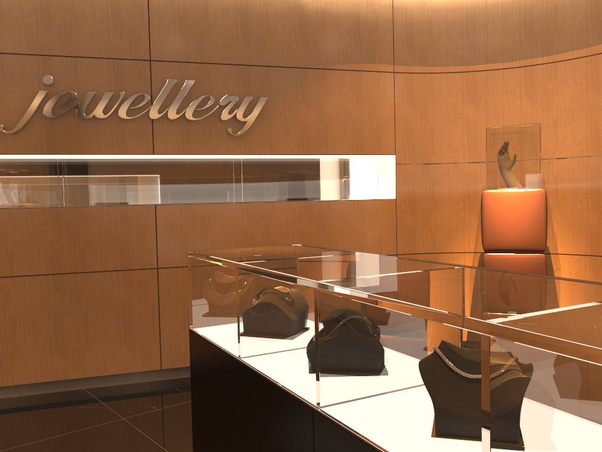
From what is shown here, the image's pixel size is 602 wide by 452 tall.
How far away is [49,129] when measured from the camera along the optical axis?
435 cm

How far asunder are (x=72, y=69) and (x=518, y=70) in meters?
3.77

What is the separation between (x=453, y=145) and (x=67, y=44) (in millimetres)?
3385

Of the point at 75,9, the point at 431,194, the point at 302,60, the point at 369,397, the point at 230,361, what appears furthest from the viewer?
the point at 431,194

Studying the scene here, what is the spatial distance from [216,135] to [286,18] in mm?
1184

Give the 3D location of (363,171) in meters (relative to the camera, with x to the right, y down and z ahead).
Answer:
(0.57, -0.49, 5.13)

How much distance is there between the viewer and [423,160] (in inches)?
207

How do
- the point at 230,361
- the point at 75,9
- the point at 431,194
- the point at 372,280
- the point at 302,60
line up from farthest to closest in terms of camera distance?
1. the point at 431,194
2. the point at 302,60
3. the point at 75,9
4. the point at 230,361
5. the point at 372,280

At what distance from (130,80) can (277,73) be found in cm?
120

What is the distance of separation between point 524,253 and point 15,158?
3.94 m

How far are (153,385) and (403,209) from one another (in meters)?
2.65

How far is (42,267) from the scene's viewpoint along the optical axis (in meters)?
4.37

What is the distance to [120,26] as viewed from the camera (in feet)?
14.7

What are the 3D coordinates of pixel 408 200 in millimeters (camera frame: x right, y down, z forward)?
(998, -238, 5260)

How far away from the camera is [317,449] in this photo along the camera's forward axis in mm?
1648

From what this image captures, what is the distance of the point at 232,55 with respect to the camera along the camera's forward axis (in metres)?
4.74

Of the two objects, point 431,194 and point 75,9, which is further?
point 431,194

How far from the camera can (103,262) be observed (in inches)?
177

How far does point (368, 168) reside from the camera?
5.14m

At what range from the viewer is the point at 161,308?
4649 millimetres

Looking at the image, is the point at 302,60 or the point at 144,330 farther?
the point at 302,60

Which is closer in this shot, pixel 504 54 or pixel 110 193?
pixel 110 193

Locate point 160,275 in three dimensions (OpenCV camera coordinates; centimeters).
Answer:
(-114, 40, 463)
